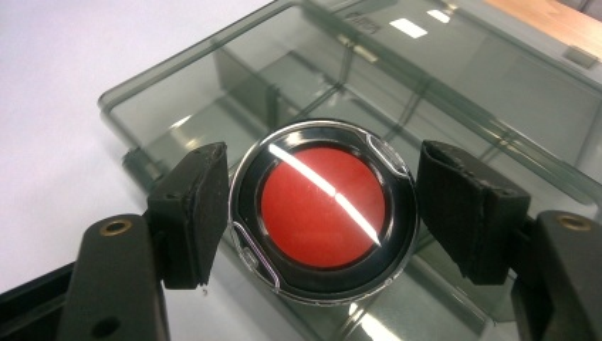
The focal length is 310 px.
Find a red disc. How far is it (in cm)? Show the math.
Position in the image: (323, 198)
Edges: (261, 207), (384, 207)
Size in the image = 384 - 261 = 123 px
Actual size ≈ 3.5 cm
Distance = focal length × actual size / size in the image = 310 × 3.5 / 123 = 8.8 cm
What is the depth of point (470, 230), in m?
0.074
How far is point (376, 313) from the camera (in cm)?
14.0
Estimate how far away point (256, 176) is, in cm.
9.1
